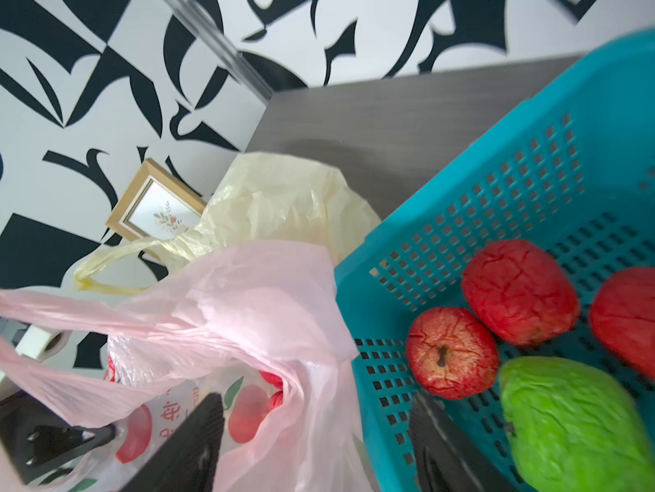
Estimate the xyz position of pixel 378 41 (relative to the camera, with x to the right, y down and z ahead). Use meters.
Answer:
(0.077, -0.288, 0.417)

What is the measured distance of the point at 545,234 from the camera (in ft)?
0.766

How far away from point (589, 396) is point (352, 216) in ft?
0.712

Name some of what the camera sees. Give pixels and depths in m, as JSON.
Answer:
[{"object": "red apple", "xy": [450, 353], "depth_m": 0.199}]

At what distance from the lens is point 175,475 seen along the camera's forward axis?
62 mm

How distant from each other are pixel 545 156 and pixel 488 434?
0.197 meters

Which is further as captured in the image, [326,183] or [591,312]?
[326,183]

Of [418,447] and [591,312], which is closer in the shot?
[418,447]

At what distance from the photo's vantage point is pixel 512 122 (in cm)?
18.2

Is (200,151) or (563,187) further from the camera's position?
(200,151)

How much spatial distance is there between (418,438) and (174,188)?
0.520m

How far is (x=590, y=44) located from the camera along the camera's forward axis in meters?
0.285

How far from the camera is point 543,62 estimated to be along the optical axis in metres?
0.303

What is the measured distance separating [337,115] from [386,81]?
3.83 inches

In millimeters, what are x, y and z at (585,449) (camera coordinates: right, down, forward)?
(127, 93, 136)

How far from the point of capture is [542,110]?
0.176m

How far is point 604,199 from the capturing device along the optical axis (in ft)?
0.719

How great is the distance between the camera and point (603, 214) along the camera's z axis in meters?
0.218
